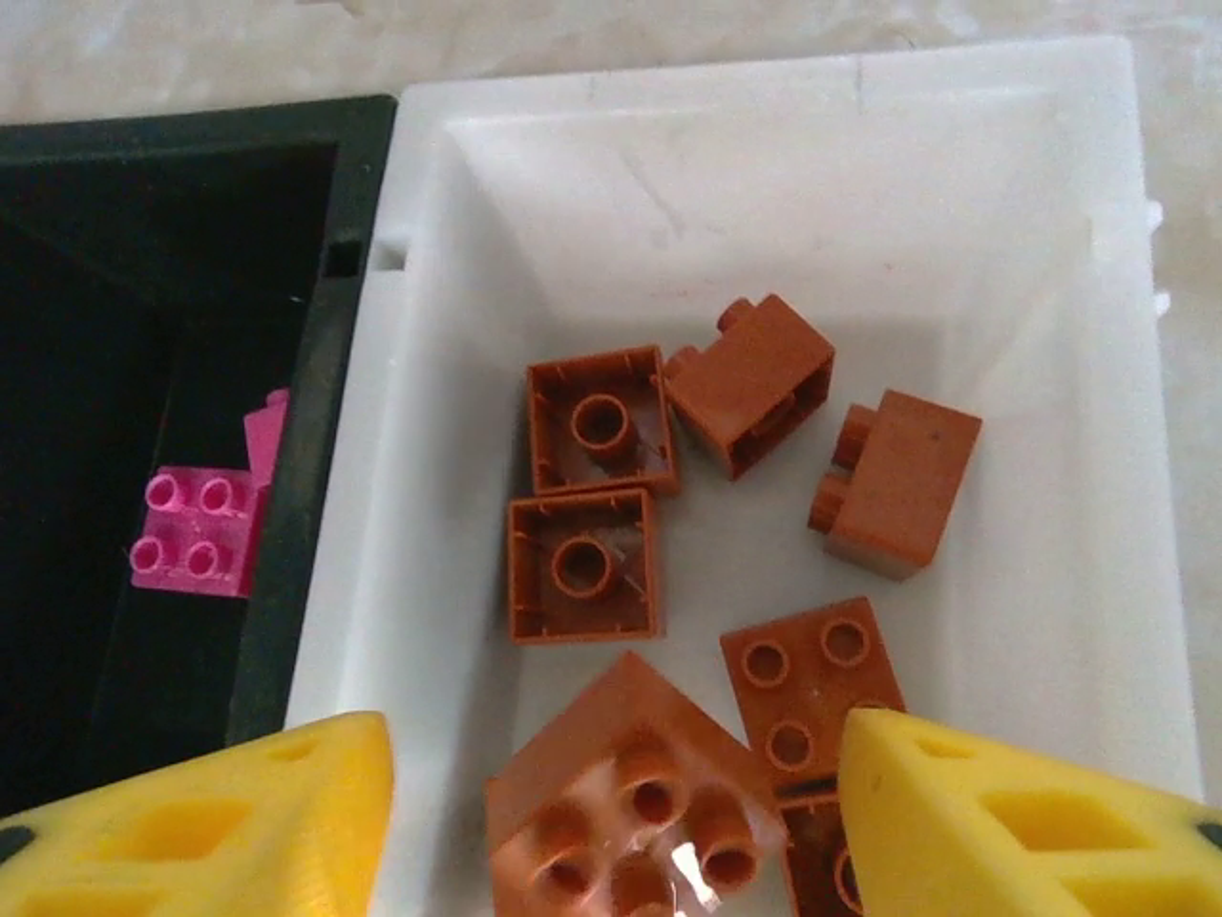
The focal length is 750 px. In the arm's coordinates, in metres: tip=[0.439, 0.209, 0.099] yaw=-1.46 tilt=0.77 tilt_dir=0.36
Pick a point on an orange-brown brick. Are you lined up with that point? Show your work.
Orange-brown brick: at (808, 667)
Spot straight below the gripper: (698, 723)
Error right in the image: about 0.024 m
Error up in the image: about 0.011 m
Image right, in the arm's axes = (cos(yaw), sin(yaw)) = (cos(-1.46), sin(-1.46)) = (0.111, -0.994)
Image up, in the arm's axes = (-sin(yaw), cos(yaw)) = (0.994, 0.111)
Move = error right * image right + error up * image up = 0.024 * (0.111, -0.994) + 0.011 * (0.994, 0.111) = (0.014, -0.023) m
Target = tip + move = (0.439, 0.209) + (0.014, -0.023) = (0.453, 0.186) m
Distance to move = sqrt(0.014^2 + (-0.023)^2) = 0.027 m
Lined up (within 0.02 m)? 0.027 >= 0.02, so no
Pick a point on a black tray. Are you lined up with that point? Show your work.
Black tray: at (184, 253)
Spot straight below the gripper: (698, 723)
Error right in the image: about -0.117 m
Error up in the image: about 0.111 m
Image right, in the arm's axes = (cos(yaw), sin(yaw)) = (cos(-1.46), sin(-1.46)) = (0.111, -0.994)
Image up, in the arm's axes = (-sin(yaw), cos(yaw)) = (0.994, 0.111)
Move = error right * image right + error up * image up = -0.117 * (0.111, -0.994) + 0.111 * (0.994, 0.111) = (0.097, 0.129) m
Target = tip + move = (0.439, 0.209) + (0.097, 0.129) = (0.536, 0.338) m
Distance to move = sqrt(0.097^2 + 0.129^2) = 0.161 m
Lined up (within 0.02 m)? 0.161 >= 0.02, so no
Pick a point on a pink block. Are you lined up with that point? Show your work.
Pink block: at (197, 545)
Spot straight below the gripper: (698, 723)
Error right in the image: about -0.118 m
Error up in the image: about 0.041 m
Image right, in the arm's axes = (cos(yaw), sin(yaw)) = (cos(-1.46), sin(-1.46)) = (0.111, -0.994)
Image up, in the arm's axes = (-sin(yaw), cos(yaw)) = (0.994, 0.111)
Move = error right * image right + error up * image up = -0.118 * (0.111, -0.994) + 0.041 * (0.994, 0.111) = (0.028, 0.122) m
Target = tip + move = (0.439, 0.209) + (0.028, 0.122) = (0.467, 0.331) m
Distance to move = sqrt(0.028^2 + 0.122^2) = 0.125 m
Lined up (within 0.02 m)? 0.125 >= 0.02, so no
